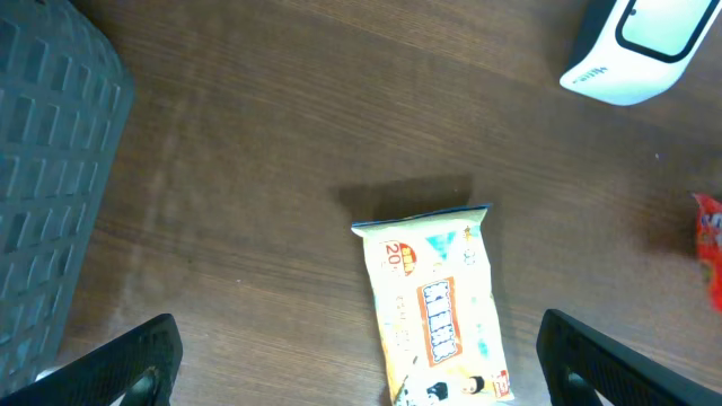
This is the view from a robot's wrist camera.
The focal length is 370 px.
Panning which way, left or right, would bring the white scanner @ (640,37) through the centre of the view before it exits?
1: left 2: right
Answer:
2
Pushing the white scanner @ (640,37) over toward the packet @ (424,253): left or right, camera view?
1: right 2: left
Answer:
2
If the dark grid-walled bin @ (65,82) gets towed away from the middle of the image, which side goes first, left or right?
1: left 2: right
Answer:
1
